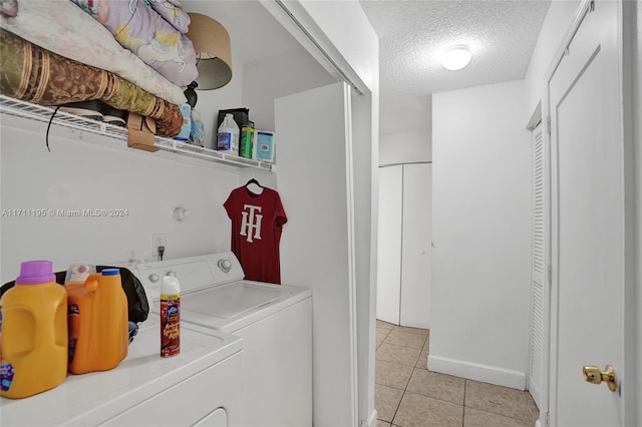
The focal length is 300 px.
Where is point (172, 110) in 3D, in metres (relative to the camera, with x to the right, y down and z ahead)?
(-0.71, -0.49, 1.41)

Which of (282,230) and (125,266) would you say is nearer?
(125,266)

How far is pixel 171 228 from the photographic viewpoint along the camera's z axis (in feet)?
6.17

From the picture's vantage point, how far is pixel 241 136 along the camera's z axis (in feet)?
6.92

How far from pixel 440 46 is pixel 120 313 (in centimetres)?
252

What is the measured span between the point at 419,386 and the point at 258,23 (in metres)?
3.17

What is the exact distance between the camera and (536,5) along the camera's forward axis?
1787 mm

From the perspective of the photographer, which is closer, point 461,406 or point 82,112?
point 82,112

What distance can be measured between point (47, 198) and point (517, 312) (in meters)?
3.38

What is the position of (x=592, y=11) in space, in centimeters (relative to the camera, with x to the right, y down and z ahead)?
(98, -73, 107)

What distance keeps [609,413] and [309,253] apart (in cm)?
143

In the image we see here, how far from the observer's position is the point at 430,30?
202 centimetres

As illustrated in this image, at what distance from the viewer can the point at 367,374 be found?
2.03m

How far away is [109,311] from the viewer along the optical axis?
792 mm

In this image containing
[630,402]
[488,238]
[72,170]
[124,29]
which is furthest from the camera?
[488,238]

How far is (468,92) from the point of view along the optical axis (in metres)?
2.85

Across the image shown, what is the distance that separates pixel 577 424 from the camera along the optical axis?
119 centimetres

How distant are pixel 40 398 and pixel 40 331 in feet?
0.52

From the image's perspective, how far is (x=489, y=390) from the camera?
2.58 meters

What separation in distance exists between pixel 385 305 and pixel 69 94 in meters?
4.24

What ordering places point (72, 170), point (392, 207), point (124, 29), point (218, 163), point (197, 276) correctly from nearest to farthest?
1. point (124, 29)
2. point (72, 170)
3. point (197, 276)
4. point (218, 163)
5. point (392, 207)

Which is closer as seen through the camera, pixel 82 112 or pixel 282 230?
pixel 82 112

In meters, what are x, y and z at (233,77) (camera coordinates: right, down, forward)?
(-0.70, -1.08, 2.34)
